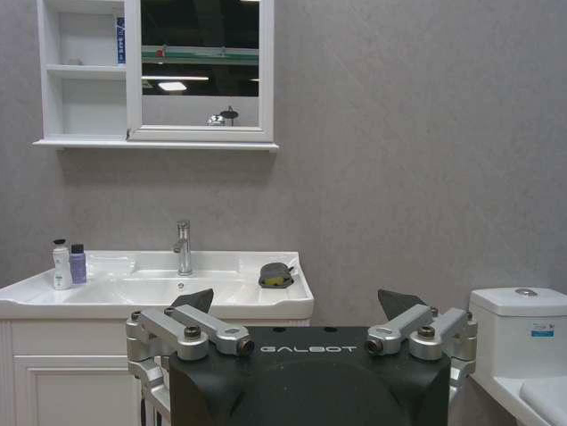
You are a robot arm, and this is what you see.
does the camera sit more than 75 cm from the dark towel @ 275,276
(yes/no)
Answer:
yes
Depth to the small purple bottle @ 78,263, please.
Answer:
about 105.0 cm
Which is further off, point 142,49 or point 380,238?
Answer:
point 380,238
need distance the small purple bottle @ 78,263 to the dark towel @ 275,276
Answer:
about 61.1 cm
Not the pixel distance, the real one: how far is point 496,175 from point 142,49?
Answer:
about 133.6 cm
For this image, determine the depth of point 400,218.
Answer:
about 130.9 cm
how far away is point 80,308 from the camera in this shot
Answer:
about 78.8 cm
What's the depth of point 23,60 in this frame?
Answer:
about 117.7 cm
